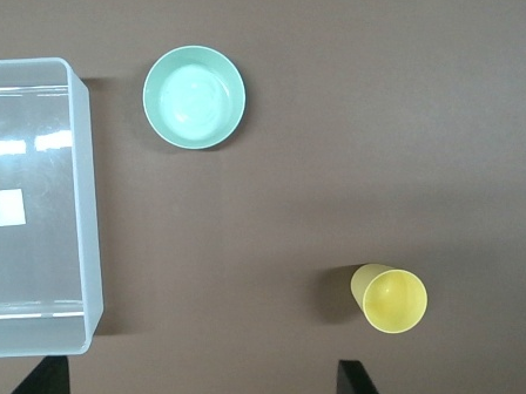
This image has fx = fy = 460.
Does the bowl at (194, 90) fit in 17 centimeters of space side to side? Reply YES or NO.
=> YES
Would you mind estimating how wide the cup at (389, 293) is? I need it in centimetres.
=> Around 9.1 centimeters
